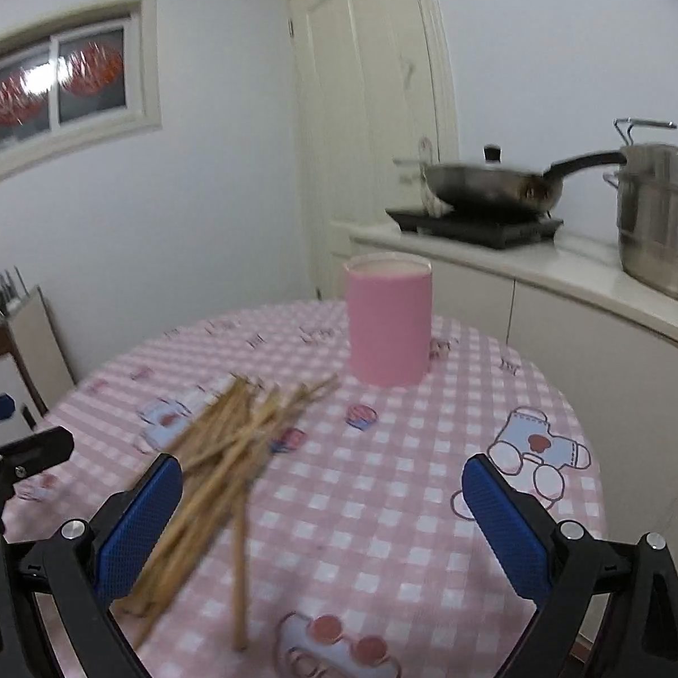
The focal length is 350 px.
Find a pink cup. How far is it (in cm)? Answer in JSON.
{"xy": [390, 286], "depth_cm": 27.6}
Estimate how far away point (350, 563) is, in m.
0.176
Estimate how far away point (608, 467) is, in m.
0.367
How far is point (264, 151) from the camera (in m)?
1.512
